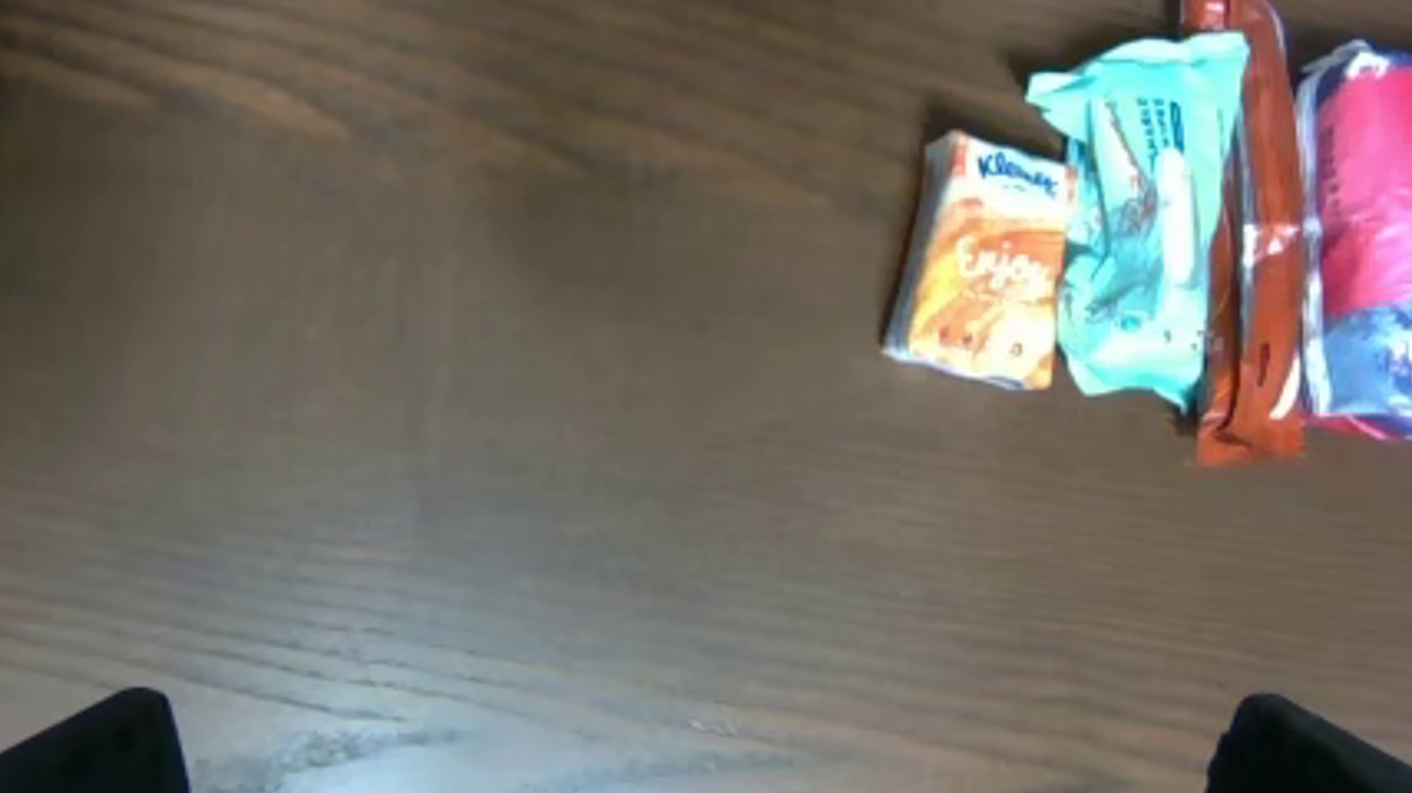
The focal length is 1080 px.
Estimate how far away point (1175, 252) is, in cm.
33.7
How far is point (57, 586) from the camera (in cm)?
32.1
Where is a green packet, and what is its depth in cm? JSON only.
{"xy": [1139, 110], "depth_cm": 33.8}
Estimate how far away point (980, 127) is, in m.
0.373
